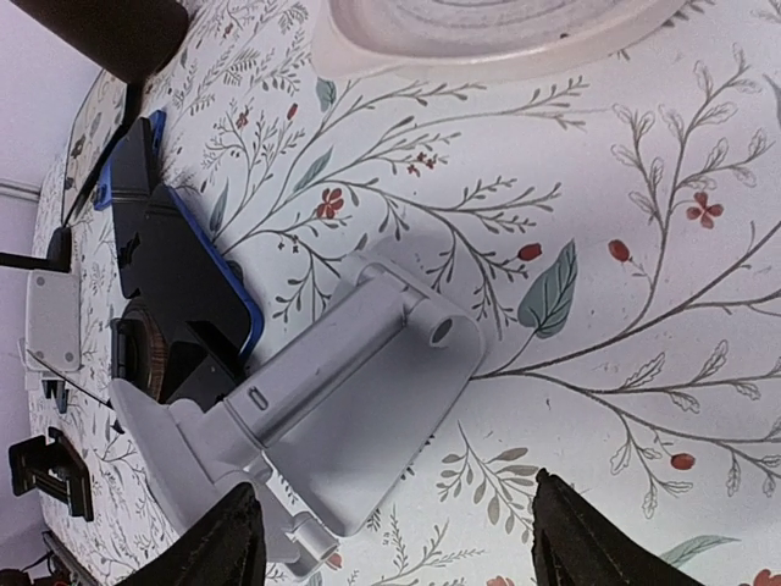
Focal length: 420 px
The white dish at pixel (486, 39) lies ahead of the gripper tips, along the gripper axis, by 4 inches.
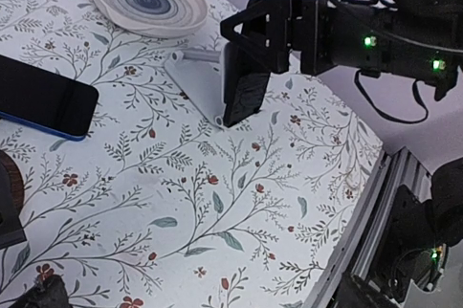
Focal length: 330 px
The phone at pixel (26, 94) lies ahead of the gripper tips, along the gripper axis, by 9 inches.
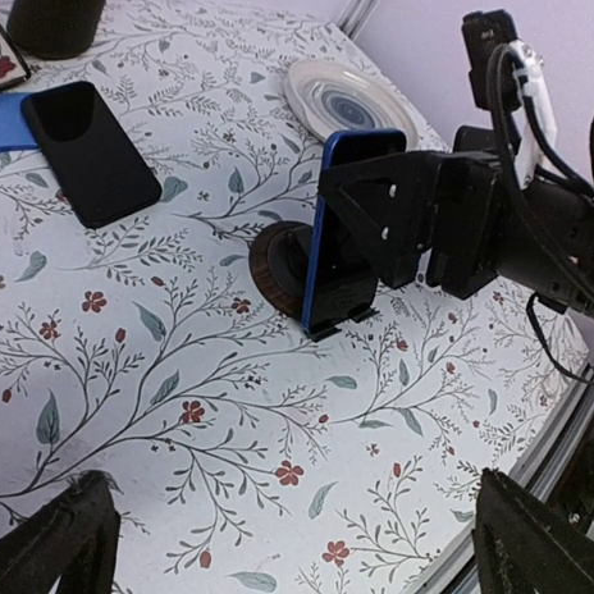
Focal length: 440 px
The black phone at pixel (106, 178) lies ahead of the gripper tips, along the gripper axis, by 10 inches.
